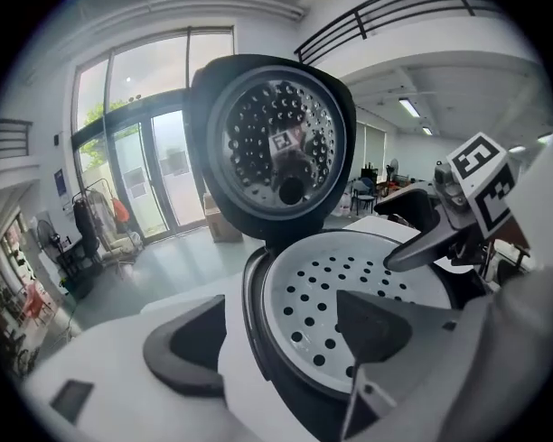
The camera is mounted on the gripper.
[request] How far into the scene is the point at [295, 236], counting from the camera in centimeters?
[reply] About 23.6 cm.
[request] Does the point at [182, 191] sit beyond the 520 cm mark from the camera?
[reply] Nope
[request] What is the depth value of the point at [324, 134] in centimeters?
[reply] Roughly 19.5 cm from the viewpoint.
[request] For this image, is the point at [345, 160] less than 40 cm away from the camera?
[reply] Yep
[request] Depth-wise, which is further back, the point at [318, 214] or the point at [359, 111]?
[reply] It's the point at [359, 111].
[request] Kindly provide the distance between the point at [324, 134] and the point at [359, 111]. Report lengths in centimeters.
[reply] It comes to 479.7 cm.
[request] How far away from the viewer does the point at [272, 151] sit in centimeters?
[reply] Roughly 13.4 cm.
